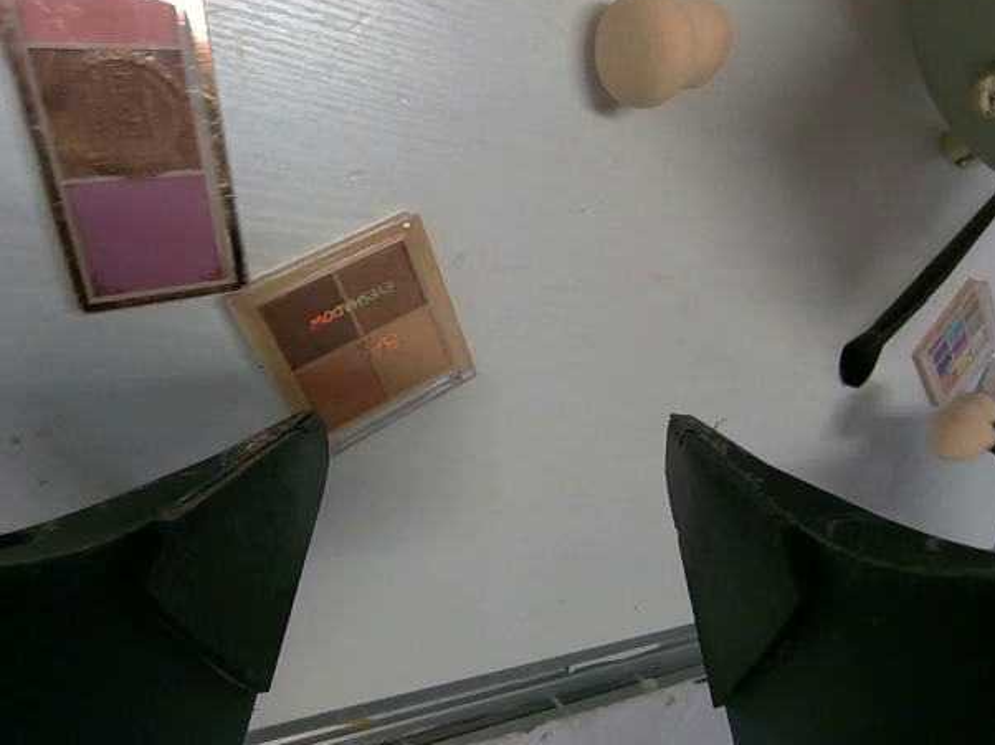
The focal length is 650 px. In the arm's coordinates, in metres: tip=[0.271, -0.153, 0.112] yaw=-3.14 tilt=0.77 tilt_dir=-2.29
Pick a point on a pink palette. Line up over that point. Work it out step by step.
Pink palette: at (104, 27)
Spot straight below the gripper: (355, 327)
Offset right in the picture ≈ -0.060 m
Offset up in the picture ≈ 0.091 m
Picture right, in the arm's axes = (cos(yaw), sin(yaw)) = (cos(-3.14), sin(-3.14)) = (-1.000, -0.002)
Picture up, in the arm's axes = (-sin(yaw), cos(yaw)) = (0.002, -1.000)
Move = offset right · picture right + offset up · picture up = -0.060 · (-1.000, -0.002) + 0.091 · (0.002, -1.000) = (0.060, -0.091) m
Target = tip + move = (0.271, -0.153) + (0.060, -0.091) = (0.331, -0.244) m
Distance to move = √(0.060² + (-0.091)²) = 0.109 m
Lined up to begin with (within 0.02 m)? 0.109 ≥ 0.02, so no
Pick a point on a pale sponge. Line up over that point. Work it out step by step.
Pale sponge: at (964, 431)
Spot straight below the gripper: (355, 327)
Offset right in the picture ≈ 0.314 m
Offset up in the picture ≈ -0.092 m
Picture right, in the arm's axes = (cos(yaw), sin(yaw)) = (cos(-3.14), sin(-3.14)) = (-1.000, -0.002)
Picture up, in the arm's axes = (-sin(yaw), cos(yaw)) = (0.002, -1.000)
Move = offset right · picture right + offset up · picture up = 0.314 · (-1.000, -0.002) + (-0.092) · (0.002, -1.000) = (-0.314, 0.091) m
Target = tip + move = (0.271, -0.153) + (-0.314, 0.091) = (-0.043, -0.062) m
Distance to move = √((-0.314)² + 0.091²) = 0.327 m
Lined up to begin with (within 0.02 m)? 0.327 ≥ 0.02, so no
